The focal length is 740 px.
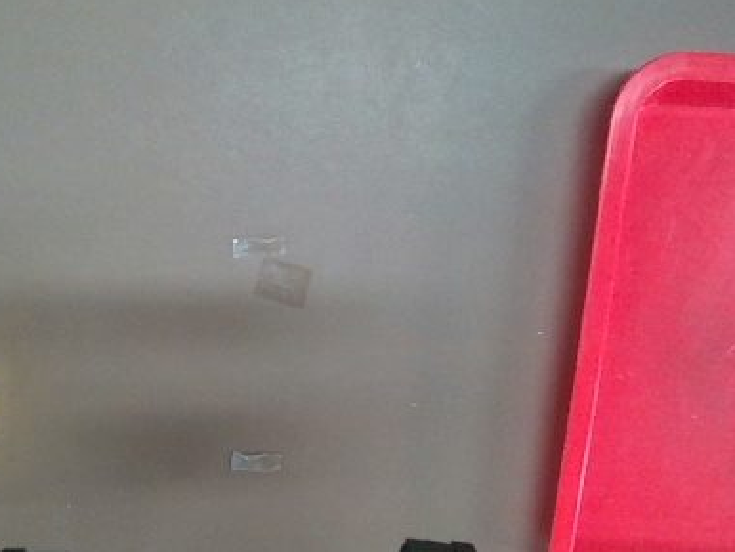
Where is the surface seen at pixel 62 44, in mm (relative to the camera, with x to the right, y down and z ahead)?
(-162, -123, 384)

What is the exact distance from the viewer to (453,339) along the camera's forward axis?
433 mm

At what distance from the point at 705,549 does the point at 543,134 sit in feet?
0.901

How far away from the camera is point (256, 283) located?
1.357 ft

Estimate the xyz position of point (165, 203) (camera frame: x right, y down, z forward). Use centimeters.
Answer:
(-11.2, -4.0, 40.1)

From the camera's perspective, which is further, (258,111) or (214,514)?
(214,514)

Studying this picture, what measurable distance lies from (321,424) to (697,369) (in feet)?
0.731

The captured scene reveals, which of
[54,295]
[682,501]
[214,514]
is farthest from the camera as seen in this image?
[682,501]

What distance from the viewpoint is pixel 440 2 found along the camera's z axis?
0.407 meters

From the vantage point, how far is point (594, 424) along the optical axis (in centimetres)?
44.7

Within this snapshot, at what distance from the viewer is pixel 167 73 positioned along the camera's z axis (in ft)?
1.287

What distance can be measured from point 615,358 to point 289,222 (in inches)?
8.04

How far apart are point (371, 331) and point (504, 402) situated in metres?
0.091

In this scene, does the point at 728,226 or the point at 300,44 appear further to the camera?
the point at 728,226

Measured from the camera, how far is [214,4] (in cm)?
39.1

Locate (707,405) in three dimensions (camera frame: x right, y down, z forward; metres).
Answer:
(0.200, 0.078, 0.456)

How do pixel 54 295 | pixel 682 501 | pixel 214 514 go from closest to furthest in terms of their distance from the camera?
pixel 54 295
pixel 214 514
pixel 682 501

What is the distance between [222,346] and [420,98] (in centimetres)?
17.5

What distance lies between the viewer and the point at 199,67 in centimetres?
39.4

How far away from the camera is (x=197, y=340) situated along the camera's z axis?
0.414m

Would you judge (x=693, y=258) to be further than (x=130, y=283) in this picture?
Yes

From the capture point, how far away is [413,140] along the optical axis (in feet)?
1.358

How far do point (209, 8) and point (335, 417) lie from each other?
236mm
